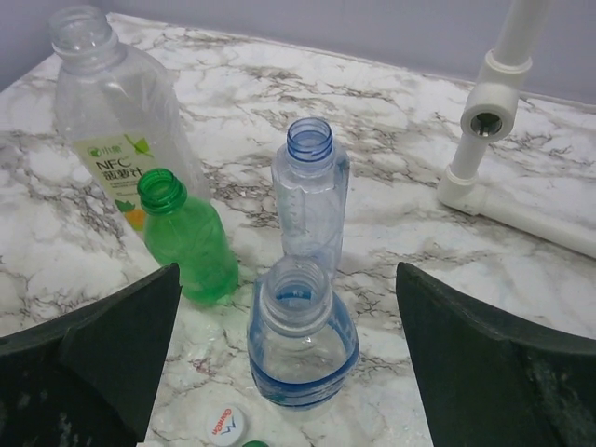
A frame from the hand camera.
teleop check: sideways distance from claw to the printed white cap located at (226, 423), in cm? 5.4 cm left
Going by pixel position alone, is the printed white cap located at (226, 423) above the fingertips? no
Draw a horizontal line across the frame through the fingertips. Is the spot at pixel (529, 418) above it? no
